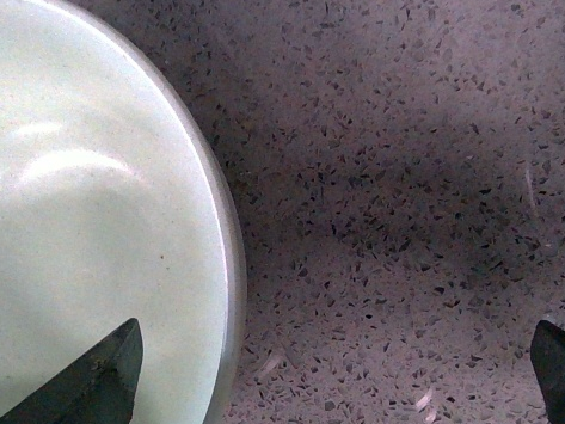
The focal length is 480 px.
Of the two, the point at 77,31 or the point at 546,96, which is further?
the point at 546,96

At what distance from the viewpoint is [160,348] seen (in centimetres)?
14.7

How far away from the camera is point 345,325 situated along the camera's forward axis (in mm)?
140

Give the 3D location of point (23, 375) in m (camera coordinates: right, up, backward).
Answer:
(-0.086, -0.054, -0.156)

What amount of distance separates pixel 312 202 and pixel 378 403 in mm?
62

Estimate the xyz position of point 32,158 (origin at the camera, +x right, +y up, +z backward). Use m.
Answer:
(-0.079, 0.017, -0.151)

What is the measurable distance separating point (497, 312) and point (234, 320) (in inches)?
3.24

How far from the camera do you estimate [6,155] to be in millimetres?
149

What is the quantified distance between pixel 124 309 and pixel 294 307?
55 mm

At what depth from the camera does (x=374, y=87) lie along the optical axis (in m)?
0.141

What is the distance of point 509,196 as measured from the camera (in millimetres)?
133

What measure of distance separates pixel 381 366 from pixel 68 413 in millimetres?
91

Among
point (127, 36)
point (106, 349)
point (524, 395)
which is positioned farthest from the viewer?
point (127, 36)

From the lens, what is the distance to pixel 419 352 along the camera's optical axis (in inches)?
5.33

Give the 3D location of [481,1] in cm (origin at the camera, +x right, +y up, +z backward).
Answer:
(5.7, 6.0, -13.7)

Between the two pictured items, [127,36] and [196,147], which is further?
[127,36]

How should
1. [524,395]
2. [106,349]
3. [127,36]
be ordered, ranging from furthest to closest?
[127,36], [524,395], [106,349]

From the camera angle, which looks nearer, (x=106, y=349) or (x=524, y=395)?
(x=106, y=349)

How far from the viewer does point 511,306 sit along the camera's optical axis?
13.1 centimetres

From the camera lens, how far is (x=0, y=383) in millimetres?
152

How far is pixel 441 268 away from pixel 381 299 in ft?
0.063

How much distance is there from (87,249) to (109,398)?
0.081 meters

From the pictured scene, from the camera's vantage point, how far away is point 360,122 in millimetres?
142
